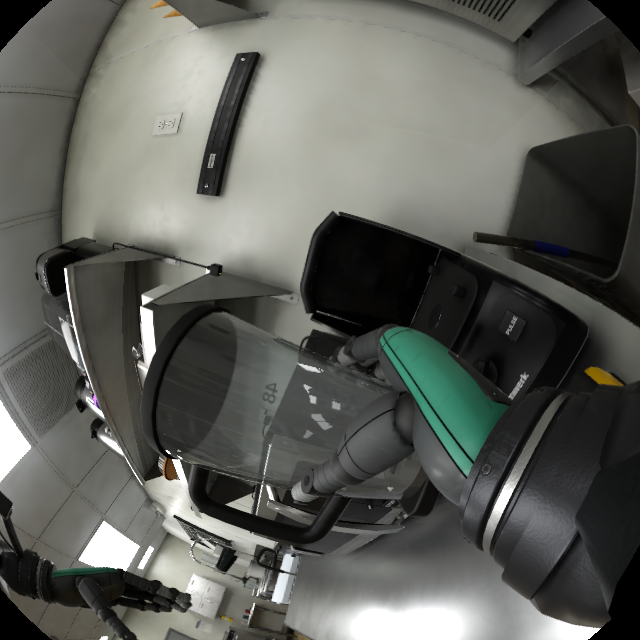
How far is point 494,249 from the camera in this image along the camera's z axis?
20.78 inches

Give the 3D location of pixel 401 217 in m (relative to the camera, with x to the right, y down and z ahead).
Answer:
(0.195, -0.245, 0.547)

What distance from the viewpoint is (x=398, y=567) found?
0.296m

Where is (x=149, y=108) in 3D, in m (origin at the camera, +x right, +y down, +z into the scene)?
(-0.568, -0.705, 0.485)

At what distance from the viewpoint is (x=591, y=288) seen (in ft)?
1.018

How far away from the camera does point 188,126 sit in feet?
1.679

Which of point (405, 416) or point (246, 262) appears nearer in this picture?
point (405, 416)

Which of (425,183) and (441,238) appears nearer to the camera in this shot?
(425,183)

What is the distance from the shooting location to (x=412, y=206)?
53.2cm

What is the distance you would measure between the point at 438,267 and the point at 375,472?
0.345m

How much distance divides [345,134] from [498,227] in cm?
44.8

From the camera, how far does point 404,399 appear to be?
9.2 centimetres

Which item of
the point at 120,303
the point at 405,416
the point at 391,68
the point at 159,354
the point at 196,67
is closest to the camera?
the point at 405,416

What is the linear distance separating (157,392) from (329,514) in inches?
6.45

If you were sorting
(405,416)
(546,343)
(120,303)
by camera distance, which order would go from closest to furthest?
(405,416), (546,343), (120,303)

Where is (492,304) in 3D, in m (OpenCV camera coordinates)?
(0.177, -0.016, 0.216)

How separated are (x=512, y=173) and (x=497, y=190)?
7.5cm

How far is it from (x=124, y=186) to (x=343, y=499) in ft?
3.404

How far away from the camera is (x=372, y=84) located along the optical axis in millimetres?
415

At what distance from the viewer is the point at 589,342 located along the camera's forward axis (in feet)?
0.498

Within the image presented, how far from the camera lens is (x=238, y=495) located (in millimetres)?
1105

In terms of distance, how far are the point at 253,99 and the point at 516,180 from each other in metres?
0.720

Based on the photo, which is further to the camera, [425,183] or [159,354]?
[425,183]
